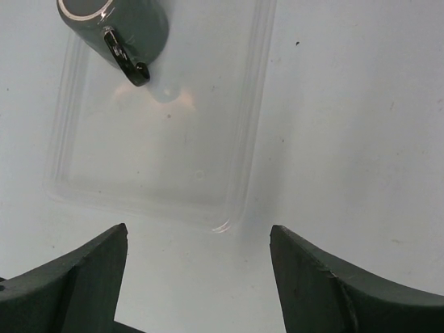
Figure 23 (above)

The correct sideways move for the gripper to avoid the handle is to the right.
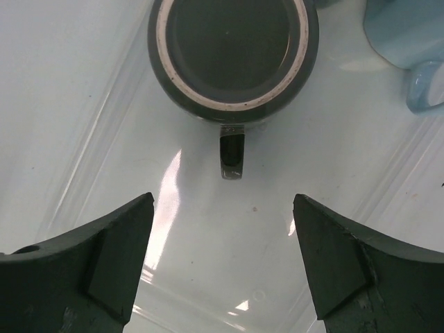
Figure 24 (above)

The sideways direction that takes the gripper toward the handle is right.
